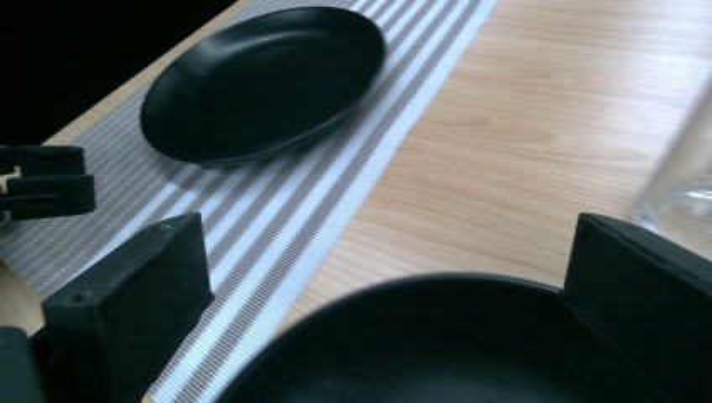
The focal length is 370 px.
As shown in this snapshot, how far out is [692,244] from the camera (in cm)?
16.9

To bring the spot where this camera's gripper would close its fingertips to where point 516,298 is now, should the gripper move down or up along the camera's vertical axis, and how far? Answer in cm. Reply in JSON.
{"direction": "down", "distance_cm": 3.0}

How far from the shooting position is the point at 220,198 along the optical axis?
0.256 m

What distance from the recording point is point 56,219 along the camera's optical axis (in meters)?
0.279

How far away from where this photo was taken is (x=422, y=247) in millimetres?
201

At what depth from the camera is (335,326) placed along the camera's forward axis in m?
0.149

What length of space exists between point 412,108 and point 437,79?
39mm

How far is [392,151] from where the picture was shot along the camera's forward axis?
0.823 ft

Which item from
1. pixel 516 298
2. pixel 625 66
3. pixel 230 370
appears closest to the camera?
pixel 516 298

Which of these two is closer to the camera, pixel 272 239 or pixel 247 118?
pixel 272 239

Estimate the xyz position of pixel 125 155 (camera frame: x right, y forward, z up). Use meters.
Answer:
(-0.198, 0.314, 0.040)

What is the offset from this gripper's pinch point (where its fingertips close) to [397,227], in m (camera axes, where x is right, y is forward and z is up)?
(0.016, 0.100, -0.009)

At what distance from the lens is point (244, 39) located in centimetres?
36.4

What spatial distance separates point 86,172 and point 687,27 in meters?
0.490

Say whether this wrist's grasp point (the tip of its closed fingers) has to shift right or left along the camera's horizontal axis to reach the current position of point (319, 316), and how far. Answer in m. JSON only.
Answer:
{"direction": "left", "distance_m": 0.023}

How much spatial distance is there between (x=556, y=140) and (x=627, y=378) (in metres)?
0.157

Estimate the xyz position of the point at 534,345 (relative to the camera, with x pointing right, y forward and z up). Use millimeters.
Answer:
(69, 140, -55)

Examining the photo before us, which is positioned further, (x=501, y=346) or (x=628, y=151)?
(x=628, y=151)

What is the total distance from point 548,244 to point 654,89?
146 millimetres

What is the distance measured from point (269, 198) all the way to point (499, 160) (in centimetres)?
15.1

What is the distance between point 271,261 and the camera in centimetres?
21.6

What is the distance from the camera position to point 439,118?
263 mm

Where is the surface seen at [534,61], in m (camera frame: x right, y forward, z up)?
(0.140, 0.282, 0.109)

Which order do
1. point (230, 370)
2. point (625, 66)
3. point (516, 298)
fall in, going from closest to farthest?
point (516, 298) → point (230, 370) → point (625, 66)

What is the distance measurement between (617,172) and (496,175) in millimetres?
65

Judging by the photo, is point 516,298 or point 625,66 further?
point 625,66

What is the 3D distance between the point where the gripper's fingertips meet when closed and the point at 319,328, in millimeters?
61
